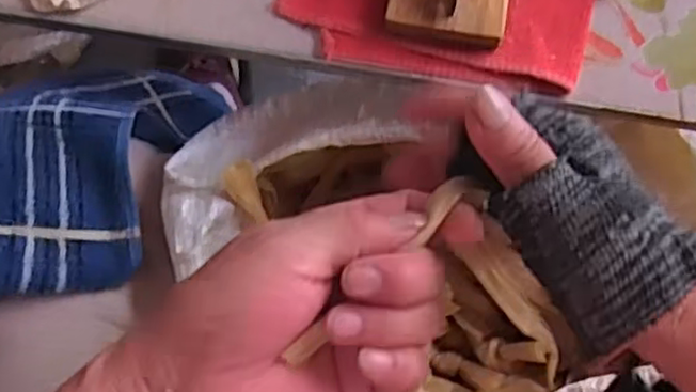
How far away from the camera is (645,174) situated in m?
0.44

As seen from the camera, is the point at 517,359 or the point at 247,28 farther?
the point at 517,359

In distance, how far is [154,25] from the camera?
1.291 feet

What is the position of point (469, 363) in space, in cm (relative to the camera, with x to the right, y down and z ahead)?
(8.1, 10.8, 48.6)

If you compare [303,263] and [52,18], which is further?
[52,18]

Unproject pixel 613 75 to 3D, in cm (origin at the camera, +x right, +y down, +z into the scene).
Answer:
(13.7, -6.2, 36.2)

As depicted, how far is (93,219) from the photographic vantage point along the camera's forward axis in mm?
412

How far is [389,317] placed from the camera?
0.27m

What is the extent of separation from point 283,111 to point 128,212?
0.11 meters

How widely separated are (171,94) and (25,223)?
0.451ft

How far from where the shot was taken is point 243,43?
386 millimetres

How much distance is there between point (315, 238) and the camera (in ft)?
0.90

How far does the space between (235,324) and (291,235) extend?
0.117 ft

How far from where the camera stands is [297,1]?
1.266 ft

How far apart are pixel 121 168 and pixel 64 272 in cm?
5.9

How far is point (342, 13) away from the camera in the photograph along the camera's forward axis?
37.8cm

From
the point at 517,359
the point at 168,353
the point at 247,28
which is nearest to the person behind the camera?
the point at 168,353

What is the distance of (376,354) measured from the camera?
0.27 metres

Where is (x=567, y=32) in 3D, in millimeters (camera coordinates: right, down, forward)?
(115, -85, 368)

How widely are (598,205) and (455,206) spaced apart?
0.182 feet

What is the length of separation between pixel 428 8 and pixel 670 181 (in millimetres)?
191

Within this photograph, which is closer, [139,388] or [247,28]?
[139,388]

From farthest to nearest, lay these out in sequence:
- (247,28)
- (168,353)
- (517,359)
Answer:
1. (517,359)
2. (247,28)
3. (168,353)
